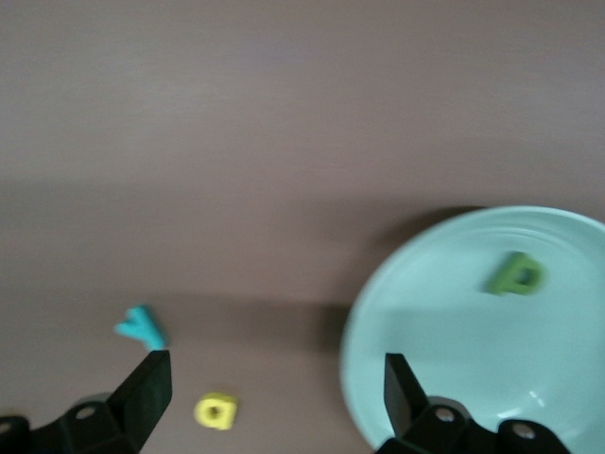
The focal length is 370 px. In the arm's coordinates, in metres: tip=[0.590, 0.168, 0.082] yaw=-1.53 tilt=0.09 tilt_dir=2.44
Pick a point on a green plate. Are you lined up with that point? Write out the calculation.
Green plate: pixel (511, 355)
Going straight down, the gripper lands at: (295, 293)
Offset right in the picture ≈ 0.147 m
Offset up in the picture ≈ -0.043 m
Picture right, in the arm's axes = (cos(yaw), sin(yaw)) = (cos(-1.53), sin(-1.53)) = (0.041, -0.999)
Picture up, in the arm's axes = (-sin(yaw), cos(yaw)) = (0.999, 0.041)
Move = offset right × picture right + offset up × picture up = 0.147 × (0.041, -0.999) + (-0.043) × (0.999, 0.041) = (-0.037, -0.149) m
Target = tip + move = (0.590, 0.168) + (-0.037, -0.149) = (0.553, 0.019) m
Distance to move = √((-0.037)² + (-0.149)²) = 0.154 m
Lined up (within 0.02 m)? 0.154 ≥ 0.02, so no
